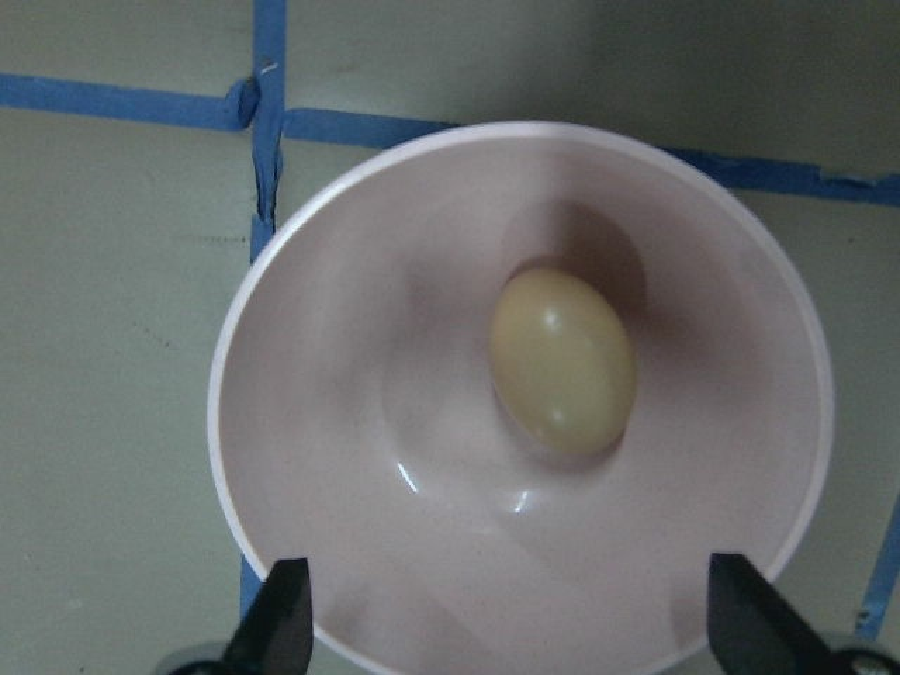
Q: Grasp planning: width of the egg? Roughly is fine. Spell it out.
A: Four centimetres.
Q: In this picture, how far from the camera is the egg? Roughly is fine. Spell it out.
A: Seventeen centimetres.
